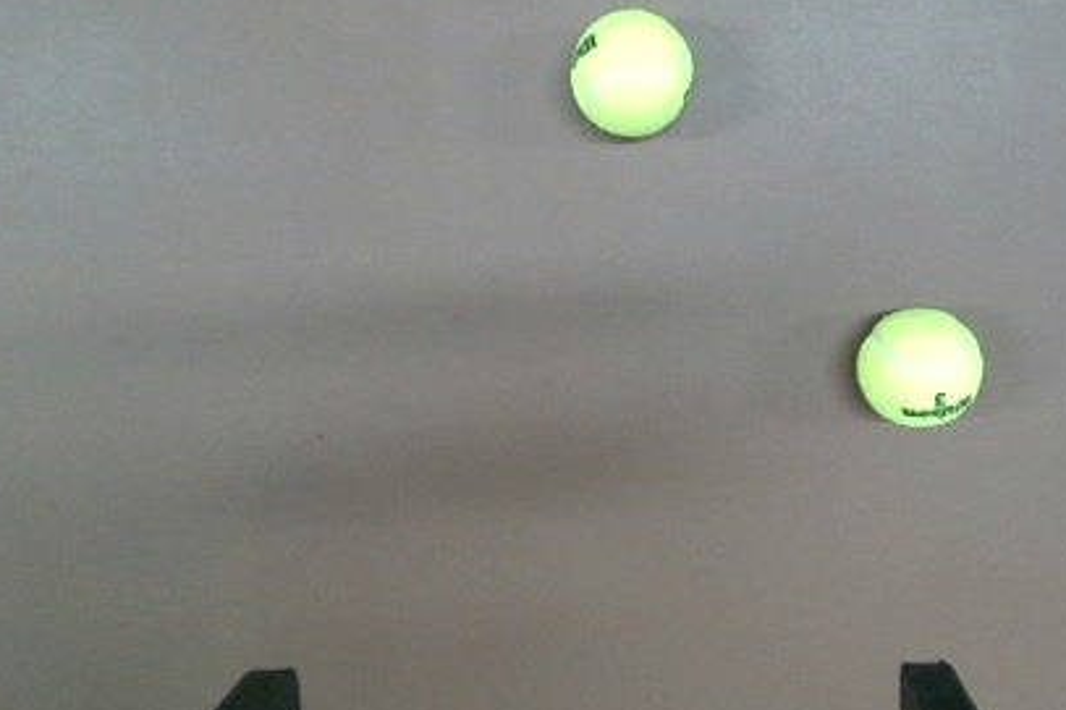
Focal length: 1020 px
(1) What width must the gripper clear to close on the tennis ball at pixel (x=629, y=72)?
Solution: approx. 6.3 cm
